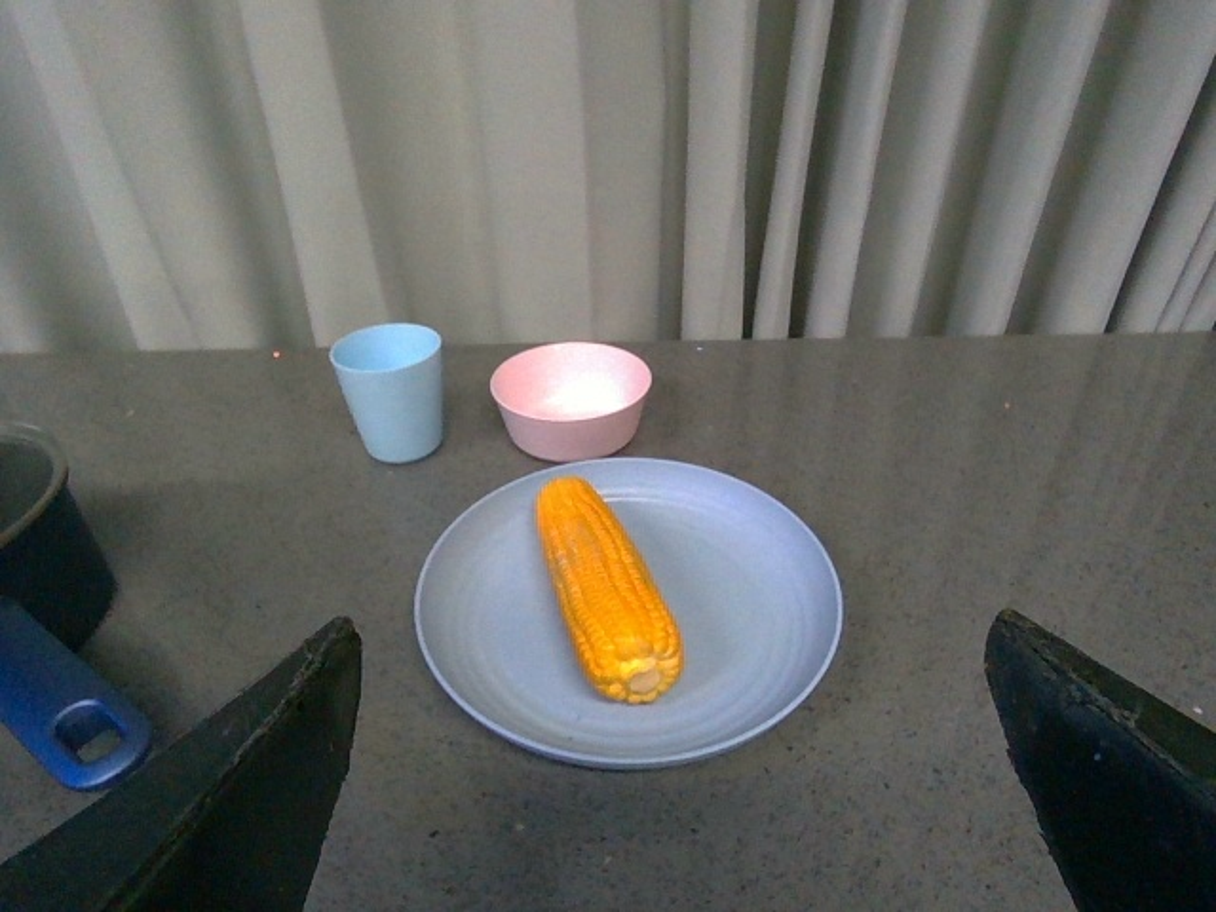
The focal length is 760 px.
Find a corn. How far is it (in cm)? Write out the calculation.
Position in the image: (622, 627)
Opposite edges: (560, 611), (647, 568)
Apparent span = √((647 - 560)² + (611 - 568)²) = 97 px
True span ≈ 4.9 cm
Depth = focal length · true span / apparent span = 760 · 4.9 / 97 = 38.4 cm
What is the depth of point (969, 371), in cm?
66.9
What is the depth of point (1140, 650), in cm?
40.0
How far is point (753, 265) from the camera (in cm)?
69.7
